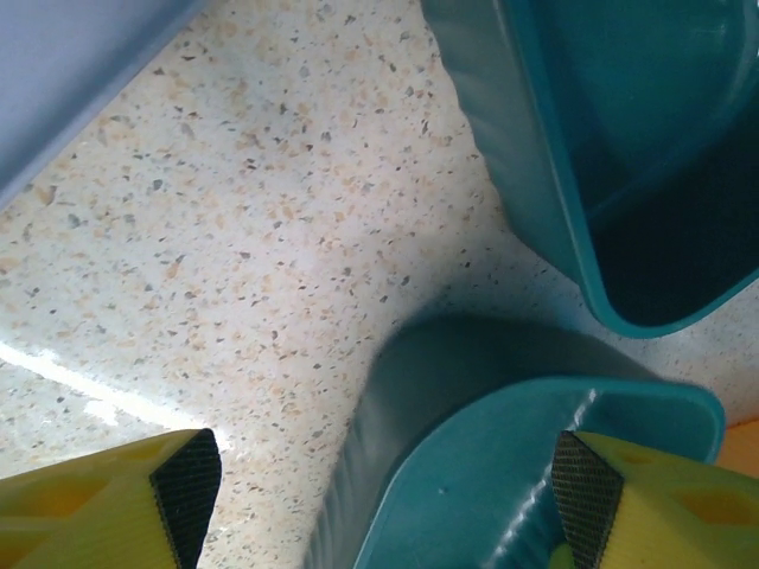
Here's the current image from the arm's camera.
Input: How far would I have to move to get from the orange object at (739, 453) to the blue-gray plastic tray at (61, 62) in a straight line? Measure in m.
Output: 0.494 metres
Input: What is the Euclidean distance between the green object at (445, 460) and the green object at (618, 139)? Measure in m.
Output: 0.180 metres
